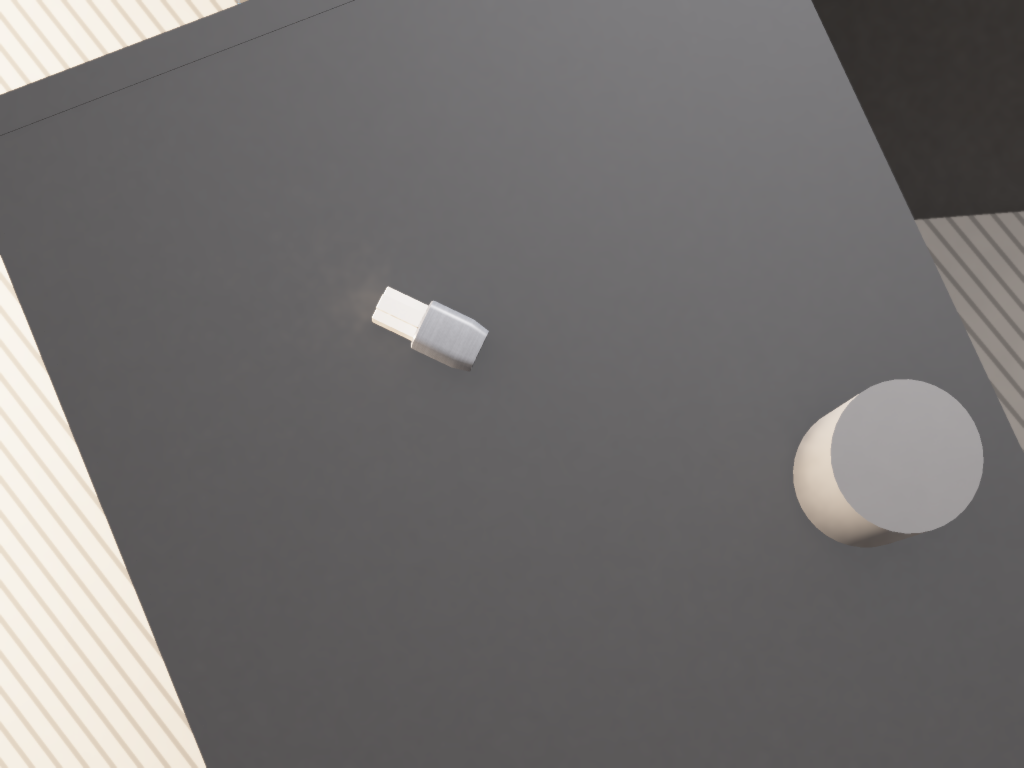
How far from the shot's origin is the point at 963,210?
4.166 ft

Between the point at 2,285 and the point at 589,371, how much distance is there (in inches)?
27.76

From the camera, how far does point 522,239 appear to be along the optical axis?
25.02 inches

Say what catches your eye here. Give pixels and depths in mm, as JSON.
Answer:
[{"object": "plug", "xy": [432, 329], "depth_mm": 616}]

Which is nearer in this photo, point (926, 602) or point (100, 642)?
point (926, 602)

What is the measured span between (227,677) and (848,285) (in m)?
0.242

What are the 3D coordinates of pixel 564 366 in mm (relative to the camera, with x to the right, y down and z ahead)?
(17, -6, 629)

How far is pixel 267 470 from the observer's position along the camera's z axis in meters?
0.617

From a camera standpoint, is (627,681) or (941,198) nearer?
(627,681)

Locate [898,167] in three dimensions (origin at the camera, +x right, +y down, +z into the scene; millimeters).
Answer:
(231, -129, 1141)

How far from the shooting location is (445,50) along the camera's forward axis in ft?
2.114

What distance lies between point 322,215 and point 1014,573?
0.257 m

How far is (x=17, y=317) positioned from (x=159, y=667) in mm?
244

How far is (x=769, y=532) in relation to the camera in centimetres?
62.5

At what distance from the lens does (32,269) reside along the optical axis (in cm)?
62.2

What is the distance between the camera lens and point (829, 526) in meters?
0.613

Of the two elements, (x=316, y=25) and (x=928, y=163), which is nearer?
(x=316, y=25)

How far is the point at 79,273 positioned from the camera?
623mm
